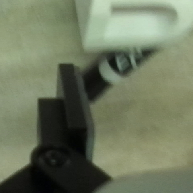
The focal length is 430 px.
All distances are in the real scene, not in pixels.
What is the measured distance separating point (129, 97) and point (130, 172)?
148 mm

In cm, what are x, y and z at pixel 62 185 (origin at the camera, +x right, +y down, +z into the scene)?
(-0.8, 2.0, 10.0)

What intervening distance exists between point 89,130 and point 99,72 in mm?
161

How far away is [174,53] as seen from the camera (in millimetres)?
287

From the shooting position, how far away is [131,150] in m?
0.404

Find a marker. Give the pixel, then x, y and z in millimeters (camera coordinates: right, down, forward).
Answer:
[118, 66], at (12, -18, 262)

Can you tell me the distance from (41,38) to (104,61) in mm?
42

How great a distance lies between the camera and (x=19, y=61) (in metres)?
0.269

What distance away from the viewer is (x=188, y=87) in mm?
325

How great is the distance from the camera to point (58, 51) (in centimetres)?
26.7

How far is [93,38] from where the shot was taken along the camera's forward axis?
199mm

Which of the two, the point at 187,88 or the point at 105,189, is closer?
the point at 105,189

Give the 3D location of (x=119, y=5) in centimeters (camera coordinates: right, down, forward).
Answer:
(0.9, -3.8, 18.5)

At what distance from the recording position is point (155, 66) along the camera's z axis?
0.297m

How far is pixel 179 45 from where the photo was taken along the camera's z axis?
0.281m

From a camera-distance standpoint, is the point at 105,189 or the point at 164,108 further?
the point at 164,108
